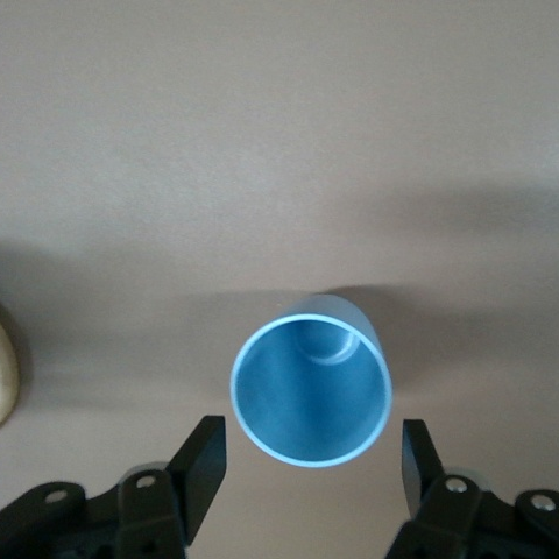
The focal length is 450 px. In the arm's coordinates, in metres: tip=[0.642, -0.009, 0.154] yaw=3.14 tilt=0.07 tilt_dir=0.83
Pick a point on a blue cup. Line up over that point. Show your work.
Blue cup: at (310, 373)
Spot straight below the gripper: (338, 340)
Gap right in the image ~ -0.018 m
Gap up in the image ~ -0.019 m
Image right, in the arm's axes = (cos(yaw), sin(yaw)) = (cos(3.14), sin(3.14)) = (-1.000, 0.002)
Image up, in the arm's axes = (-sin(yaw), cos(yaw)) = (-0.002, -1.000)
Move = gap right * image right + gap up * image up = -0.018 * (-1.000, 0.002) + (-0.019) * (-0.002, -1.000) = (0.018, 0.019) m
New position = tip + move = (0.642, -0.009) + (0.018, 0.019) = (0.660, 0.010) m
Distance to move = sqrt(0.018**2 + 0.019**2) = 0.026 m
Lined up before moving (within 0.02 m)? 0.026 >= 0.02, so no
